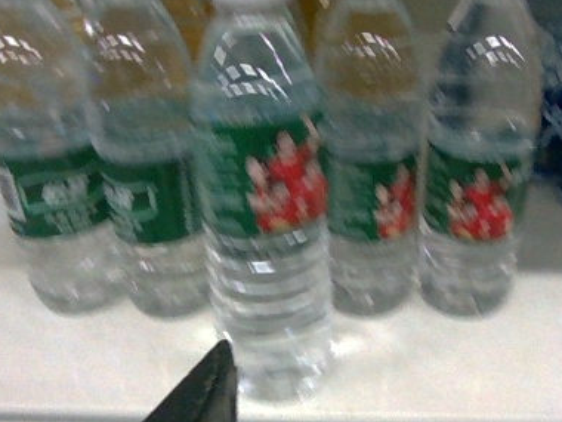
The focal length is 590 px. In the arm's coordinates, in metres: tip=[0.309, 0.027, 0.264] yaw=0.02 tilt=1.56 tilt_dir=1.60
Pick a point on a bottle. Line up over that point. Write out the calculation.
Bottle: pixel (485, 95)
Spot straight below the gripper: below the image
Gap right in the image ≈ 0.059 m
Gap up in the image ≈ 0.233 m
Image right, in the arm's axes = (cos(yaw), sin(yaw)) = (cos(0.02), sin(0.02)) = (1.000, 0.020)
Image up, in the arm's axes = (-sin(yaw), cos(yaw)) = (-0.020, 1.000)
Move = gap right × image right + gap up × image up = 0.059 × (1.000, 0.020) + 0.233 × (-0.020, 1.000) = (0.054, 0.234) m
Goal = tip + move = (0.309, 0.027) + (0.054, 0.234) = (0.363, 0.261) m
Distance to move = √(0.054² + 0.234²) = 0.240 m
Lined up before the move (within 0.02 m)? 0.240 ≥ 0.02, so no
